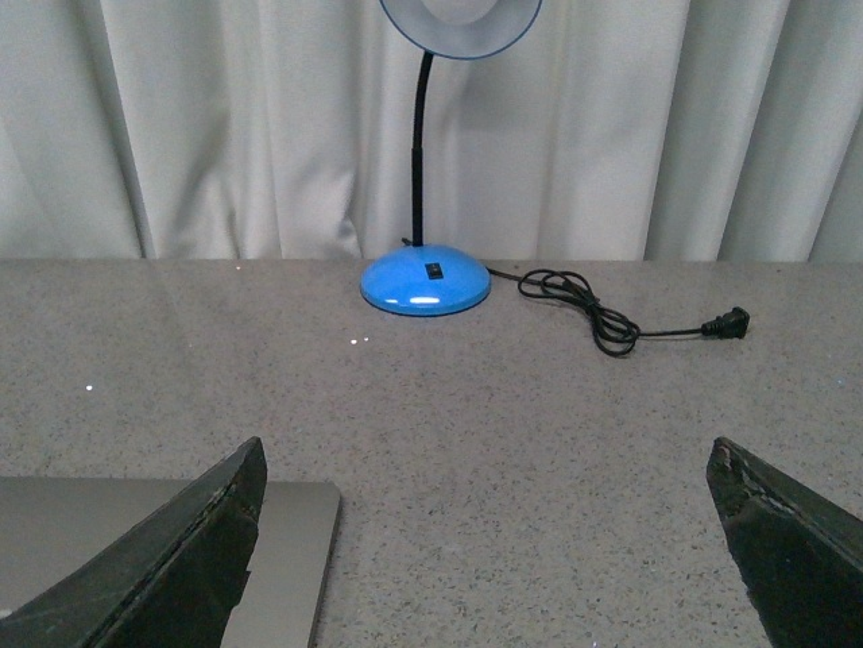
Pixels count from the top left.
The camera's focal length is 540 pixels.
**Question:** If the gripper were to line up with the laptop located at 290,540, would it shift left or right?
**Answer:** left

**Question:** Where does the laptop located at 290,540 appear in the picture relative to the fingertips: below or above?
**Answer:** below

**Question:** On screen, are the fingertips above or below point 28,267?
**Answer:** below

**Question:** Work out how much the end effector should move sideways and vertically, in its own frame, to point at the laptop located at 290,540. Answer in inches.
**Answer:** left: 3.5 inches; down: 7.3 inches

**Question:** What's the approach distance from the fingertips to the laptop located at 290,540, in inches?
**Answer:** 5.0 inches

